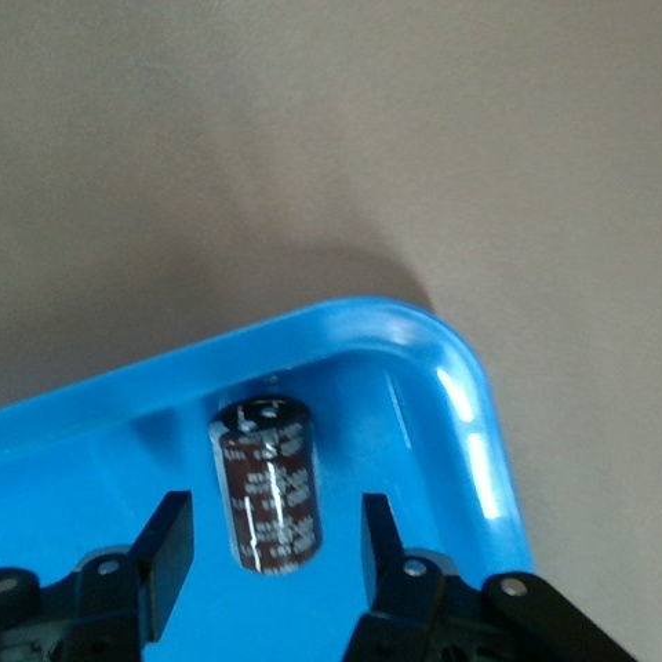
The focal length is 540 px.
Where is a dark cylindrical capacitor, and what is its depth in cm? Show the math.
Location: (259, 435)
Endpoints: (257, 399), (275, 573)
Size in the image = sqrt((275 - 257)^2 + (573 - 399)^2) = 175 px
Real size: about 5.3 cm
Depth = focal length * real size / size in the image = 540 * 5.3 / 175 = 16.4 cm
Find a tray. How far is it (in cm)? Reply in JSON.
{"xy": [48, 479], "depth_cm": 18.1}
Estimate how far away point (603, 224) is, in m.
0.16
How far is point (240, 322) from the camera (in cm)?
16.8
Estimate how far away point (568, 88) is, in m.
0.15
